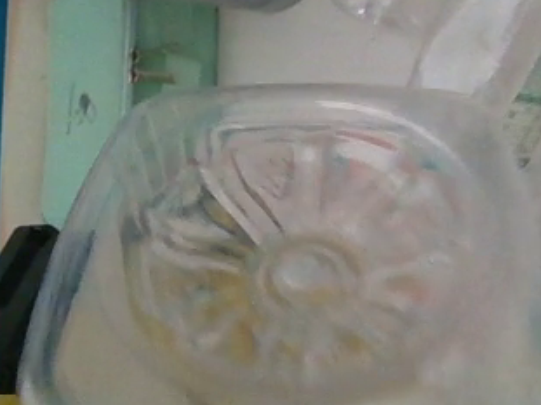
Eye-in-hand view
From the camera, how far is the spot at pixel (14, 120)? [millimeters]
approximately 757mm

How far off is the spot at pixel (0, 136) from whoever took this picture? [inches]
approximately 29.6in

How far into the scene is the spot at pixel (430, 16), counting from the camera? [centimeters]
approximately 39.2cm

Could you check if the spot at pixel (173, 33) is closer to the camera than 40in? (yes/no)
yes

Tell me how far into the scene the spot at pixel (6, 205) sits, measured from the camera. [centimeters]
approximately 76.4cm

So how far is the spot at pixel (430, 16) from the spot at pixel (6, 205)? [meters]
approximately 0.539m

